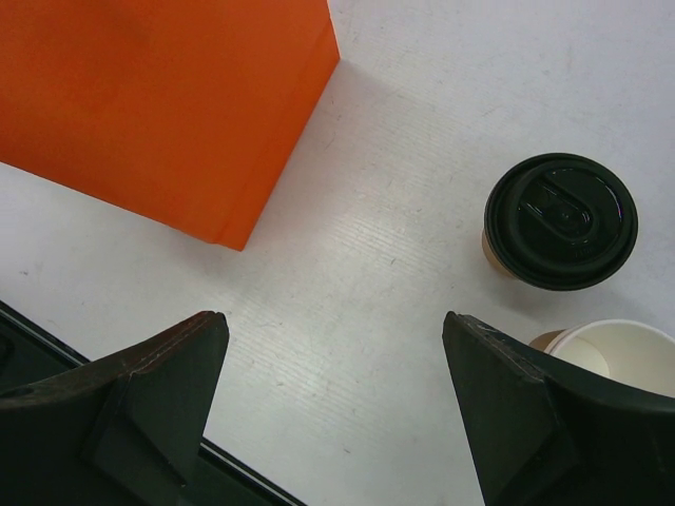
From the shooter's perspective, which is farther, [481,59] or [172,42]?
[481,59]

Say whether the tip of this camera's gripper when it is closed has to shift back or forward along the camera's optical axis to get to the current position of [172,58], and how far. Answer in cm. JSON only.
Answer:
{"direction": "forward", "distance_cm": 5.8}

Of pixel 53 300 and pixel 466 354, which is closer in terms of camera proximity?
pixel 466 354

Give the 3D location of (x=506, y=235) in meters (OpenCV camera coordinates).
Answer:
(0.107, -0.010, 0.258)

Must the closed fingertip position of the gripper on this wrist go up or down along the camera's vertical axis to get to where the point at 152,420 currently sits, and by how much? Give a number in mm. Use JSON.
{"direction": "down", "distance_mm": 19}

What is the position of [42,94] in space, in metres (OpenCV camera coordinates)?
(-0.116, -0.062, 0.162)

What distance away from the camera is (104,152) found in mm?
198

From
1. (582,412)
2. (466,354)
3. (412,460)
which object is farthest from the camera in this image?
(412,460)

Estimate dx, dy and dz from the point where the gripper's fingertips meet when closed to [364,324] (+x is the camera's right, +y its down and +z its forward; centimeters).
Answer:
(2.8, 4.4, 21.0)

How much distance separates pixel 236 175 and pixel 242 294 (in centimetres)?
11.8

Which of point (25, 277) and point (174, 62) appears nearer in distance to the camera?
point (174, 62)

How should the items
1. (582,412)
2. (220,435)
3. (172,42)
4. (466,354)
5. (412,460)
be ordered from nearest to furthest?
(582,412), (466,354), (172,42), (412,460), (220,435)

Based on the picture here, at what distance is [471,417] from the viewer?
0.396 ft

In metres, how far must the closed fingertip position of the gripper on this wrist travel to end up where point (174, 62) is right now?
0.15

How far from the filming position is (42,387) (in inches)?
3.03

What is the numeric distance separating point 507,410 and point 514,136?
321 mm

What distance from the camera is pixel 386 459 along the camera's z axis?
0.34 metres

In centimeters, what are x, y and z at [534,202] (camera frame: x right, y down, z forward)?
(12.2, -3.0, 25.4)

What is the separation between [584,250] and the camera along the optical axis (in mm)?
243

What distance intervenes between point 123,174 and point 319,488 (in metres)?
0.29

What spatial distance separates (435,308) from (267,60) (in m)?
0.23

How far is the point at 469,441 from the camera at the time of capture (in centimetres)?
12.4

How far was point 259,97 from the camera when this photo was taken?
0.29m

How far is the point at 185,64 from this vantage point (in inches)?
8.55

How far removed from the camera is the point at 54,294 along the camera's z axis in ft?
1.34

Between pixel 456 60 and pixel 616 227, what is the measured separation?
0.713 feet

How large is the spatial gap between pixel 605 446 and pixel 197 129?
247mm
